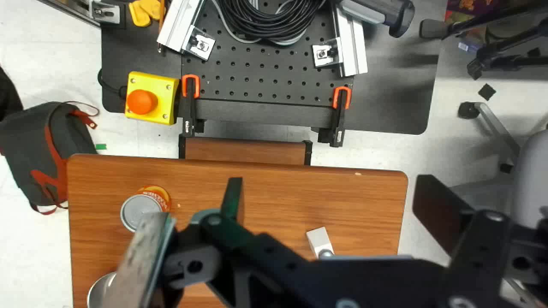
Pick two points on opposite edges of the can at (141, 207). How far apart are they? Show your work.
True span ≈ 8.3 cm
Opposite edges: (121, 219), (167, 192)
Span in the image = √((167 − 121)² + (219 − 192)²) = 53 px
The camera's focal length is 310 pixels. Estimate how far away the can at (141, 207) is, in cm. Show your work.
Depth = focal length × true span / span in the image = 310 × 8.3 / 53 = 48.5 cm
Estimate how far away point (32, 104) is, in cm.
120.9
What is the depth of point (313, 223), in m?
0.58
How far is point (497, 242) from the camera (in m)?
0.09
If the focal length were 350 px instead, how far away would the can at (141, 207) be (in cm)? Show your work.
Depth = focal length × true span / span in the image = 350 × 8.3 / 53 = 54.8 cm
